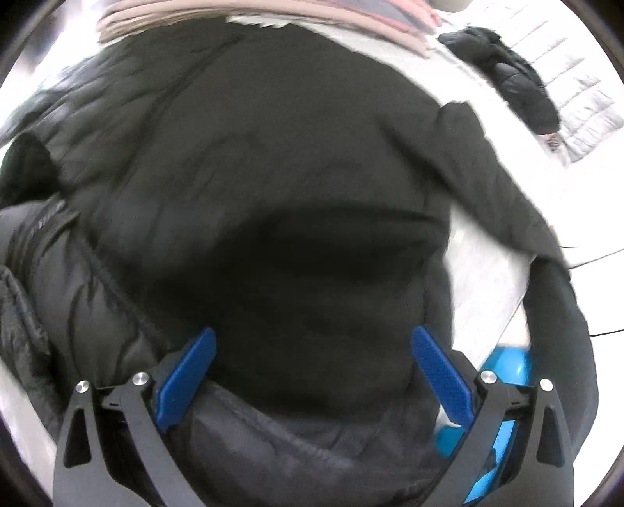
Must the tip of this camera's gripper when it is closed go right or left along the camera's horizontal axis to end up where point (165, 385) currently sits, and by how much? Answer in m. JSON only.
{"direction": "left", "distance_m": 0.051}

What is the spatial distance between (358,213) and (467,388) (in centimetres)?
13.9

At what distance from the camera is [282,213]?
16.3 cm

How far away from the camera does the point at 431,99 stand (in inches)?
10.19

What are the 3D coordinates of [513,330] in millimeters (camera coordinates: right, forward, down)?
(277, 234, 94)

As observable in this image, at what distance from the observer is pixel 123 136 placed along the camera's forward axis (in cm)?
13.7

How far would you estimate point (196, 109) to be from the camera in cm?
16.0

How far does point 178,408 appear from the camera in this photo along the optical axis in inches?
2.57

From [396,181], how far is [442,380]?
16.6 centimetres

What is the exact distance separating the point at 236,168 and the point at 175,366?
13.7cm

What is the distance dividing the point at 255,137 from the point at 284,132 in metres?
0.023

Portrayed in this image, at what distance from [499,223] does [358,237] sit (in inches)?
8.73

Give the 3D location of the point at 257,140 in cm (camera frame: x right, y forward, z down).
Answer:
(-4.2, 16.5, -9.3)

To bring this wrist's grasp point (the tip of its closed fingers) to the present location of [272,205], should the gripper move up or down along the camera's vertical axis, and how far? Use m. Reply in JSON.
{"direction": "up", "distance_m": 0.075}

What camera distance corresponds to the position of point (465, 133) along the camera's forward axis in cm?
24.1

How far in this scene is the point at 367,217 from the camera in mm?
176

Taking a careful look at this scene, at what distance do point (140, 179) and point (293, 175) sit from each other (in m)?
0.119

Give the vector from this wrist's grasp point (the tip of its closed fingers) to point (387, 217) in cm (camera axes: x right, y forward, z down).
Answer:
(5.7, 5.1, -7.2)

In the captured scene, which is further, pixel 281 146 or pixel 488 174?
pixel 488 174

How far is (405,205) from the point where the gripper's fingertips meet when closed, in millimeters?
130

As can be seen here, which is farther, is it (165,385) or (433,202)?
(433,202)

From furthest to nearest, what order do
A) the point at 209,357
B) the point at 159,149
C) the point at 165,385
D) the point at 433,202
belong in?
the point at 433,202, the point at 159,149, the point at 209,357, the point at 165,385

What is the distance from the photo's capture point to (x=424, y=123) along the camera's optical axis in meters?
0.228

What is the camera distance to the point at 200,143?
6.10 inches

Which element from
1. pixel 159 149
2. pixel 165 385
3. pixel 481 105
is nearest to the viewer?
pixel 165 385

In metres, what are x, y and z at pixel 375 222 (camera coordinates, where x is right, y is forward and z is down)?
(0.048, 0.176, -0.029)

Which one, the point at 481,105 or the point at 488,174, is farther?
the point at 481,105
